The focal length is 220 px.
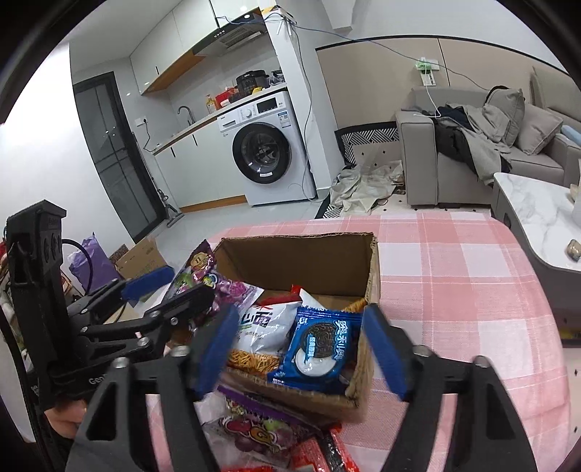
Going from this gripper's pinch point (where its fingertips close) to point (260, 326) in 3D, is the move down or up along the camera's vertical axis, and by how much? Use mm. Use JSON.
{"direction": "down", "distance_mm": 36}

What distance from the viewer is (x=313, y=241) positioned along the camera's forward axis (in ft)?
0.852

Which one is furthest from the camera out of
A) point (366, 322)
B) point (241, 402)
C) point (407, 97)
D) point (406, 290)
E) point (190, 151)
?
point (190, 151)

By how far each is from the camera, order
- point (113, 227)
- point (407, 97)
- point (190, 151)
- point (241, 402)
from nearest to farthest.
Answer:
point (241, 402)
point (113, 227)
point (407, 97)
point (190, 151)

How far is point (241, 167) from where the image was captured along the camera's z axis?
2143 mm

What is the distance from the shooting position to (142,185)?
2339 mm

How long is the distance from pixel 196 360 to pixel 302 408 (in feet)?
0.477

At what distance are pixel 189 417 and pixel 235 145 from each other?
2.309 metres

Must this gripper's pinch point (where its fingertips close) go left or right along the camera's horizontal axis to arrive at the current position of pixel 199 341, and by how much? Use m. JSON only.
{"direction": "left", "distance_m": 0.043}

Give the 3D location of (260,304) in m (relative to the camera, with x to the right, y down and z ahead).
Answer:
(-0.042, 0.056, 0.226)

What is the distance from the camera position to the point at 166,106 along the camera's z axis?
7.701ft

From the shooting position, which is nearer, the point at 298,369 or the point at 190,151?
the point at 298,369

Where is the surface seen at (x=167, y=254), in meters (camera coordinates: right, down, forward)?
(-1.371, 0.035, 2.004)

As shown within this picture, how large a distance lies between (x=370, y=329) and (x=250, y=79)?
2466mm

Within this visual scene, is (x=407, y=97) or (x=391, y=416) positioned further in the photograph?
(x=407, y=97)

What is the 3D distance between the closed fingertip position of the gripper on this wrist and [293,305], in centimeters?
9.4

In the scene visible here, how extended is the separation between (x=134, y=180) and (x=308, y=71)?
2.454 metres

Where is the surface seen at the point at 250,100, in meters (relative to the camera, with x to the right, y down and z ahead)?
(-0.467, -1.409, 1.693)

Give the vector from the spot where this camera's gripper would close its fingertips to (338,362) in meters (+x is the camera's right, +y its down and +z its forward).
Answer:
(0.028, 0.049, 0.027)

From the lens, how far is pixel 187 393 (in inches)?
2.16

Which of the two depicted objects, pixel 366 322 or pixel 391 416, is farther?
pixel 391 416

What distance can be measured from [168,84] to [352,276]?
3740 millimetres

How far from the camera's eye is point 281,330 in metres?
0.204

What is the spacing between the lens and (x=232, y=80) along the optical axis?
2.031 metres

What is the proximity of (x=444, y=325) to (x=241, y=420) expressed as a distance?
0.824 ft

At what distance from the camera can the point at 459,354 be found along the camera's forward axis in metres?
0.190

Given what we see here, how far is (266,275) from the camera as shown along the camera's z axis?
0.322 metres
